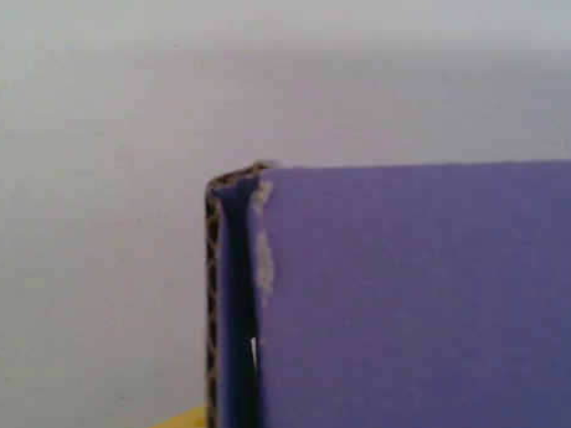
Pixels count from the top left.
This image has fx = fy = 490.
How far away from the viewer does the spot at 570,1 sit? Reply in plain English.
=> Around 23.1 centimeters.
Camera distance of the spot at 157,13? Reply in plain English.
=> Roughly 17.4 centimeters.
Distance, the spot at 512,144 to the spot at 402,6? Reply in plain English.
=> That's roughly 7.1 centimeters.
